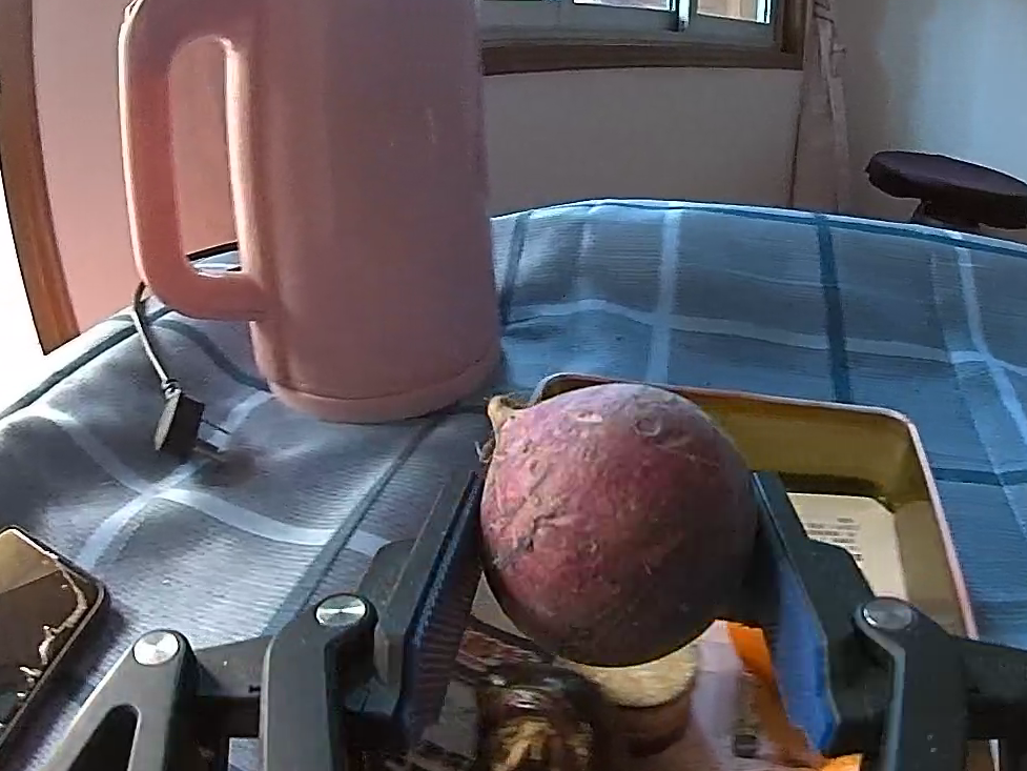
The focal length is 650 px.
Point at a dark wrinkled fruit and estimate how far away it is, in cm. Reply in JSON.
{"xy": [539, 737], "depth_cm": 12.4}
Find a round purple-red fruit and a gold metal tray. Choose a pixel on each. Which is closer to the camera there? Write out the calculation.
Round purple-red fruit: pixel (601, 488), depth ≈ 8.8 cm
Gold metal tray: pixel (935, 534), depth ≈ 18.2 cm
Comparison: 8.8 < 18.2
Answer: round purple-red fruit
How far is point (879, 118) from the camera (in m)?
2.437
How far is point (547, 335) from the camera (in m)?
0.377
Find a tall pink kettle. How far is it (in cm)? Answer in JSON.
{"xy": [361, 186], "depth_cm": 26.5}
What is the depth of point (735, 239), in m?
0.413
